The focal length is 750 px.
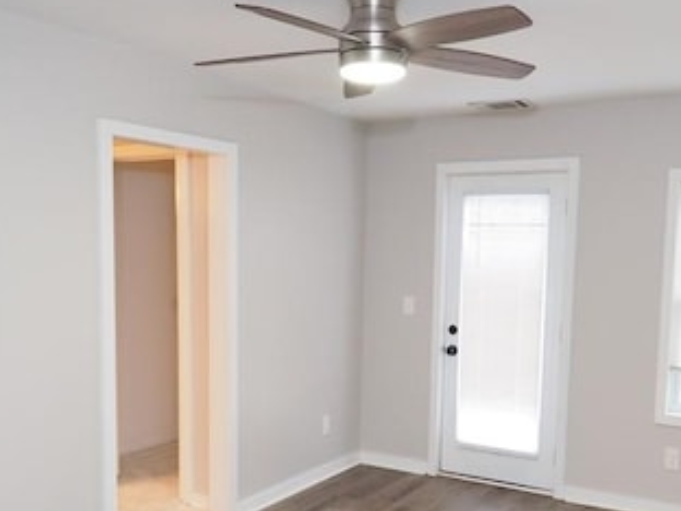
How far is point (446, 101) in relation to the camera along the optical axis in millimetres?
4496

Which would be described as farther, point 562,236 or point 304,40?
point 562,236

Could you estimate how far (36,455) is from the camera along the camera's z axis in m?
3.19

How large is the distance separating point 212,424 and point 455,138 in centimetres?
238

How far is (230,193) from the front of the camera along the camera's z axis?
418 centimetres

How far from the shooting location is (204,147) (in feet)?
13.1

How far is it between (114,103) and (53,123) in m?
0.34

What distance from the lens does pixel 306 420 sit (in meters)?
4.84

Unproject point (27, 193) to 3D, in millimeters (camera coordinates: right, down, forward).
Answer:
(-1246, -236, 3163)

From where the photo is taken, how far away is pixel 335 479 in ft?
16.4

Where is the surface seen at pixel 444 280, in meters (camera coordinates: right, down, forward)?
(0.70, 0.18, 5.05)

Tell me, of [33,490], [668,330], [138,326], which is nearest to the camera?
[33,490]

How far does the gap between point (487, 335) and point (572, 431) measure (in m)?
0.83

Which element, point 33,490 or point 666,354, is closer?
point 33,490

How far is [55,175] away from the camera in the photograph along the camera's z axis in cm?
327

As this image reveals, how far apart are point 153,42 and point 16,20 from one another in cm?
57

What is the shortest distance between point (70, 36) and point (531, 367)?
3162 millimetres

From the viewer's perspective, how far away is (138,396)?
5.89m

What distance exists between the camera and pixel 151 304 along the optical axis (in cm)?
600

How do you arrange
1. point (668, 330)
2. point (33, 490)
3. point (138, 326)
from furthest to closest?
1. point (138, 326)
2. point (668, 330)
3. point (33, 490)

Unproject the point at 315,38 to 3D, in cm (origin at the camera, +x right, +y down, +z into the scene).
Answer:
(-10, -90, 329)

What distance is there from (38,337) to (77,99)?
102 centimetres

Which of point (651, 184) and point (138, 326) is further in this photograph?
point (138, 326)
